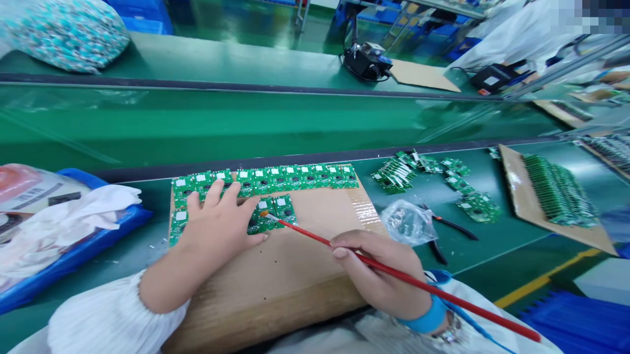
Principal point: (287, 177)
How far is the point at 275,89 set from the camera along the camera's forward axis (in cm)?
48.3

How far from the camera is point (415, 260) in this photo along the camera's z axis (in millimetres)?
134

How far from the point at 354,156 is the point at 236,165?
29.5cm

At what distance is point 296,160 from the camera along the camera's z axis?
36.0 cm

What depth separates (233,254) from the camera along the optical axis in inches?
7.00

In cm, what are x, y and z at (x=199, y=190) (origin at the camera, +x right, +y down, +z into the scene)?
(-14.9, 2.9, 26.4)

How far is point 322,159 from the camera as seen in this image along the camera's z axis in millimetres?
378

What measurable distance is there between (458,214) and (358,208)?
1.035 feet

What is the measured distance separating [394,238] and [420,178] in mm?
254

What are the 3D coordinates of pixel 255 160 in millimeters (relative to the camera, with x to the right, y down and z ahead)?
(-70, -49, 336)

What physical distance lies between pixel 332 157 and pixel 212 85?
42.9 centimetres

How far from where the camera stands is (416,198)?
0.388 m

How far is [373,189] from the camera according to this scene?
1.248ft

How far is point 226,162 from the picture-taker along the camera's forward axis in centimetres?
33.1

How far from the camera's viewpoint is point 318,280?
0.232 metres

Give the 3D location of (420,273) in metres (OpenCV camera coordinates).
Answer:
(0.111, 0.107, 0.130)
